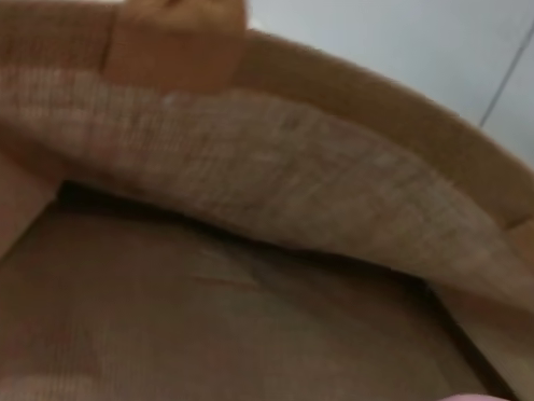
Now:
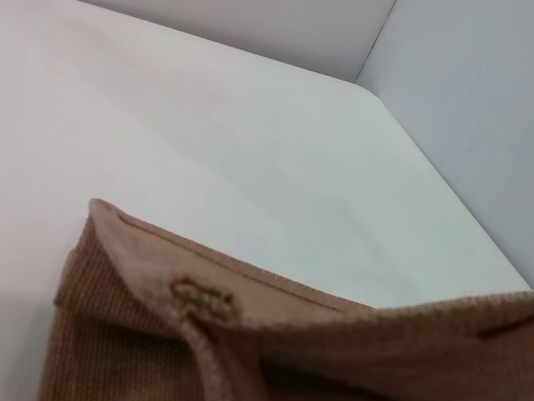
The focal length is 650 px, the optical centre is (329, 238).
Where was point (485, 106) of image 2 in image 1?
[345, 5]
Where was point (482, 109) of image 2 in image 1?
[344, 9]
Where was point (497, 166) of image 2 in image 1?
[366, 65]
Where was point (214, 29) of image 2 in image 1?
out of view
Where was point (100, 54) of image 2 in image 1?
out of view
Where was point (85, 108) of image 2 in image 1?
out of view
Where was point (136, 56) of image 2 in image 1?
out of view
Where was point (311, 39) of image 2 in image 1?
out of view
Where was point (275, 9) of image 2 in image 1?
out of view
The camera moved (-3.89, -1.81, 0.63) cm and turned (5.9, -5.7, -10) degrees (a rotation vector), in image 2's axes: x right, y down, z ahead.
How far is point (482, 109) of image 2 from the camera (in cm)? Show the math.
In image 1: (344, 9)
Lens distortion: small
Corrected for the turn = (344, 9) rotated by (-5.9, 5.7, 10) degrees = (441, 91)
Disparity in x = 441 − 482 = -41 px
Pixels from centre = 441 − 329 = 112 px
Depth = (focal length × move right − pixels from centre × move ahead) ÷ disparity = (650 × (-3.89) − 112 × 0.63) ÷ (-41) = (-2528.5 − 70.56) ÷ (-41) = -2599.06 ÷ (-41) = 63.4 cm
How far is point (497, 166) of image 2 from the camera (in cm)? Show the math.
In image 1: (366, 65)
Lens distortion: small
Corrected for the turn = (366, 65) rotated by (-5.9, 5.7, 10) degrees = (453, 148)
Disparity in x = 453 − 497 = -44 px
Pixels from centre = 453 − 329 = 124 px
Depth = (focal length × move right − pixels from centre × move ahead) ÷ disparity = (650 × (-3.89) − 124 × 0.63) ÷ (-44) = (-2528.5 − 78.12) ÷ (-44) = -2606.62 ÷ (-44) = 59.2 cm
